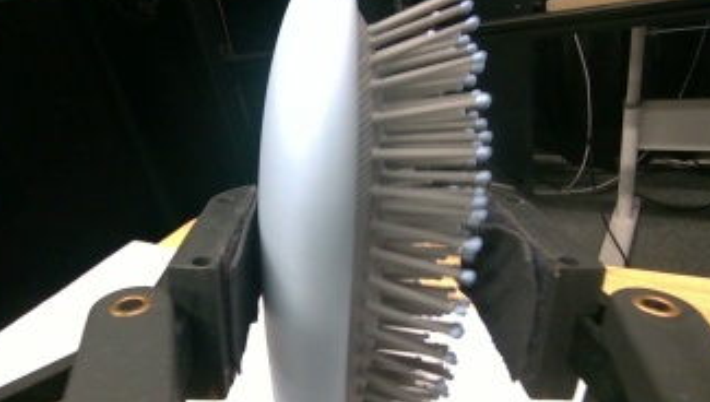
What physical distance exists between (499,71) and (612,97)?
1.176 feet

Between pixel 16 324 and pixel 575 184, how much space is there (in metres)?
1.755

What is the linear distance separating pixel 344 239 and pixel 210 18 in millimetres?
1344

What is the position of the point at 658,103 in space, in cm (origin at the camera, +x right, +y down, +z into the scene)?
(84.6, -27.2, 138.3)

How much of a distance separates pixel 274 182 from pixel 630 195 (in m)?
1.644

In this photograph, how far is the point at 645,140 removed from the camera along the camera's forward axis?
1.438 m

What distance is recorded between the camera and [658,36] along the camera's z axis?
136.0 cm

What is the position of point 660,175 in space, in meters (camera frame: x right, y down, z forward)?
(1.131, -0.093, 1.829)

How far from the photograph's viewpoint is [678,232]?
1.522 metres

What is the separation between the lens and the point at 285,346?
87 millimetres

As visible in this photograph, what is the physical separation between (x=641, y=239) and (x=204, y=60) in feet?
4.650

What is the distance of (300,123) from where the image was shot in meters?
0.080

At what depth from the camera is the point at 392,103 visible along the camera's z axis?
0.311 ft

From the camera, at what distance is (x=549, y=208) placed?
1737mm

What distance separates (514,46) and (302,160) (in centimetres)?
148.9

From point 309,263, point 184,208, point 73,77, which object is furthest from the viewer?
point 184,208

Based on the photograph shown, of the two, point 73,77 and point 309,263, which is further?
point 73,77

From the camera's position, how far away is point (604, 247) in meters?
1.483

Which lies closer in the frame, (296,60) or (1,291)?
(296,60)

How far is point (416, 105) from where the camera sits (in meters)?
0.093

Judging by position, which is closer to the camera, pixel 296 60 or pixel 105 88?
pixel 296 60

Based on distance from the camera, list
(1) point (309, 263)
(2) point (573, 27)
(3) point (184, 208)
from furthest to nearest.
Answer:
(3) point (184, 208), (2) point (573, 27), (1) point (309, 263)

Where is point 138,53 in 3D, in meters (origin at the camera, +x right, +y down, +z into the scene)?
(-0.572, -0.390, 1.224)
